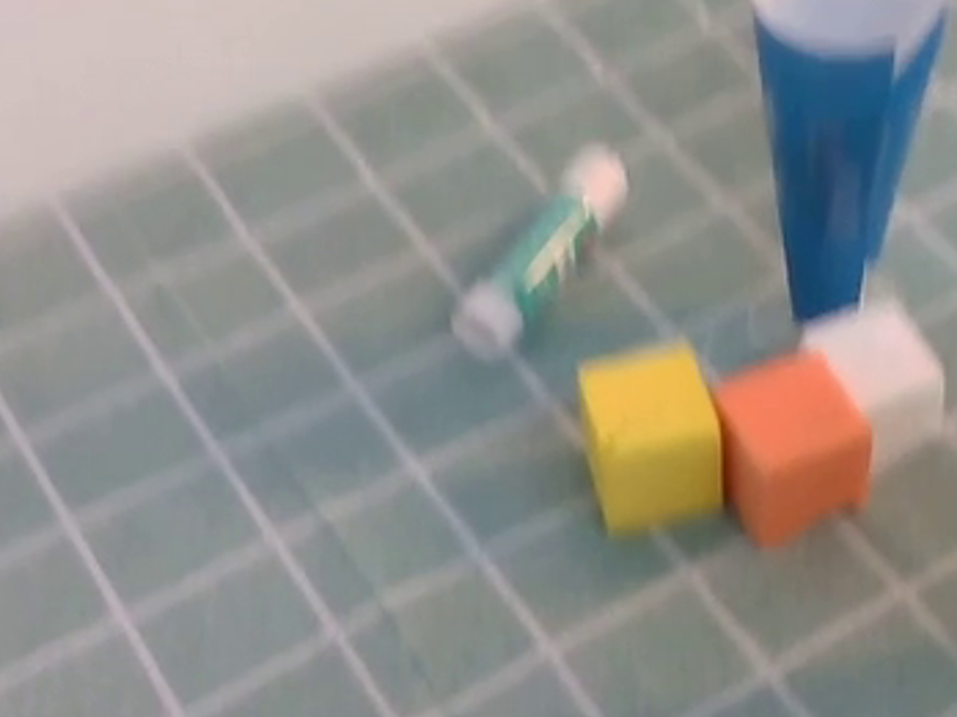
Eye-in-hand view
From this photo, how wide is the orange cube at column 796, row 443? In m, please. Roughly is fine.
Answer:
0.04 metres
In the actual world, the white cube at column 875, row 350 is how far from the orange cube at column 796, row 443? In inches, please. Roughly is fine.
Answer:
2 inches
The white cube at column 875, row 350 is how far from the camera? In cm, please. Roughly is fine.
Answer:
50 centimetres
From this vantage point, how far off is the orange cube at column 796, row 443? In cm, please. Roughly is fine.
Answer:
47 centimetres
